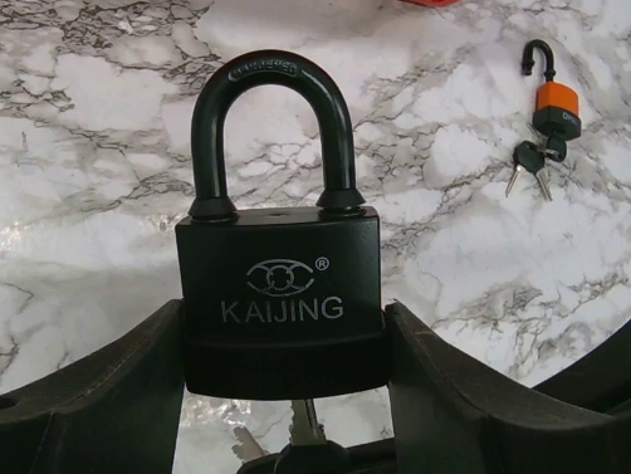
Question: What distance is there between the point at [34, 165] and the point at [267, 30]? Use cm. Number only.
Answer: 17

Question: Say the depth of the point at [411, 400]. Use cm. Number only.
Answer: 11

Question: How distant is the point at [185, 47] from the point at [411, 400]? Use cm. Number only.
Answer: 26

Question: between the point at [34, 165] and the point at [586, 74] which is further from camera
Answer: point at [586, 74]

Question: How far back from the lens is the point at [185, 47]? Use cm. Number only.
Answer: 30

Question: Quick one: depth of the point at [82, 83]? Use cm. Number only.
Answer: 27

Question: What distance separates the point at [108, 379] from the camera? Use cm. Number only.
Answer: 9

